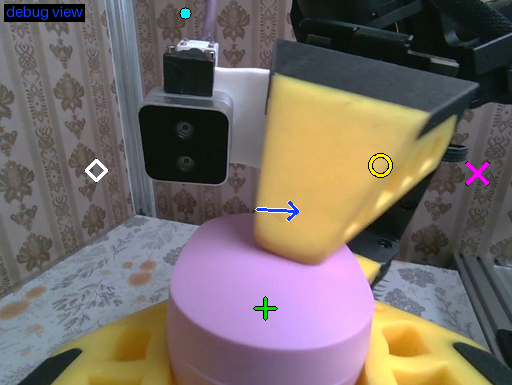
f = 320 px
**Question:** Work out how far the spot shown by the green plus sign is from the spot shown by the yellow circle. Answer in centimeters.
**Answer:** about 3.5 centimeters

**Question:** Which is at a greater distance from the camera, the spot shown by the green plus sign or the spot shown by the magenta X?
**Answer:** the spot shown by the magenta X

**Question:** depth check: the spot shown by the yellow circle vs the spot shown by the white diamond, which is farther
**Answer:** the spot shown by the white diamond

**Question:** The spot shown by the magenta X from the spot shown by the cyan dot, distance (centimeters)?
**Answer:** about 64.5 centimeters

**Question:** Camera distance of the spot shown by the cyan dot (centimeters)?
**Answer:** about 65.5 centimeters

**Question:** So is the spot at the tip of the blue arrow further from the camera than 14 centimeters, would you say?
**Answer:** no

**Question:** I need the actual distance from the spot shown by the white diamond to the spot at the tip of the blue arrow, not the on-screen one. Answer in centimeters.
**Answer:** about 73.8 centimeters

